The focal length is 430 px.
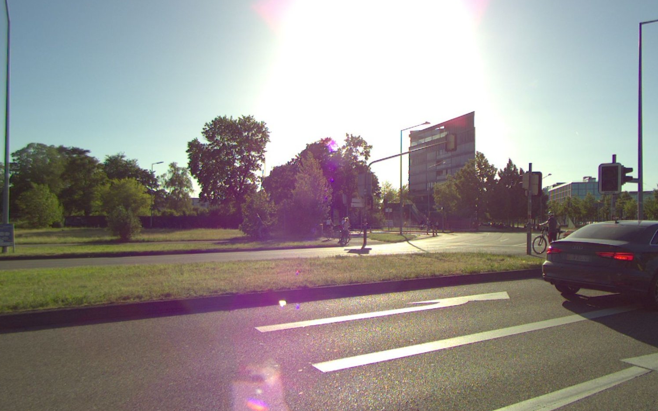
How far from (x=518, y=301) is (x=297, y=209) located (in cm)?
2946

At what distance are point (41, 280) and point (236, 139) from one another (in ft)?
243

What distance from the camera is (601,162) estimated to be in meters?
14.7

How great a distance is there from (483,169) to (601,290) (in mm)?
71865

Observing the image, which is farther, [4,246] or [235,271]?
[4,246]

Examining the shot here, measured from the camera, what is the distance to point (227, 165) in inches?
2937

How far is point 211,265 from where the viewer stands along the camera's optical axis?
33.2ft

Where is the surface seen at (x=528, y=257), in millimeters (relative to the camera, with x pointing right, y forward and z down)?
(3473, 7553, 871)

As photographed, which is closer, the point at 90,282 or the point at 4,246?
the point at 90,282

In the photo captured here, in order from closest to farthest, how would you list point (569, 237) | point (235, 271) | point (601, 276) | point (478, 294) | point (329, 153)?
1. point (601, 276)
2. point (569, 237)
3. point (478, 294)
4. point (235, 271)
5. point (329, 153)

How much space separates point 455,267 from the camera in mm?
10044

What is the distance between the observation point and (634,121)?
19.0 meters

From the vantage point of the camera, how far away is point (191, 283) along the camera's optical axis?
7286 millimetres

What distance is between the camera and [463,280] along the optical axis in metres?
9.19

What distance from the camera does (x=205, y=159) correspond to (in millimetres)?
75945

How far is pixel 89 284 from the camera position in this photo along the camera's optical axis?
6947 millimetres

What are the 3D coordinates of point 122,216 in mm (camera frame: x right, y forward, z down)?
(-12718, 26116, 618)

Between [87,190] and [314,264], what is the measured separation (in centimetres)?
7596

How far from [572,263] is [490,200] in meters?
71.7

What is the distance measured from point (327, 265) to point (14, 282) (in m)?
6.30

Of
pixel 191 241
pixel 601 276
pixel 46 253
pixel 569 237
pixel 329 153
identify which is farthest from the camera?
pixel 329 153

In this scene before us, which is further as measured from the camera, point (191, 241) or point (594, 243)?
point (191, 241)

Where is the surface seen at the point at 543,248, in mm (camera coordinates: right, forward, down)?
(3658, 7419, 714)
